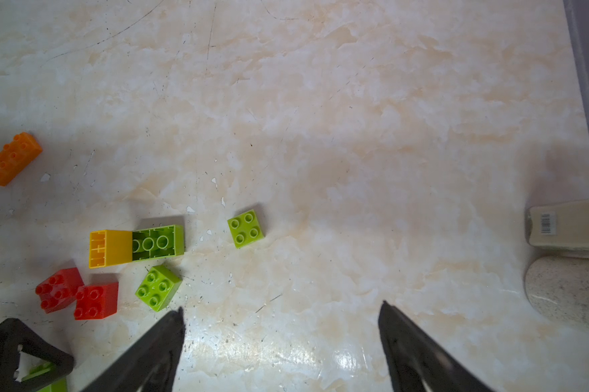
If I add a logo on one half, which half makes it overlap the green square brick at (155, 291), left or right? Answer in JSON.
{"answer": "left"}
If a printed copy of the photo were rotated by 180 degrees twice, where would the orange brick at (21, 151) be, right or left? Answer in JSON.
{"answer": "left"}
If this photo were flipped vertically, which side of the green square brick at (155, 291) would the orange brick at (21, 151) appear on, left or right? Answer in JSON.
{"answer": "left"}
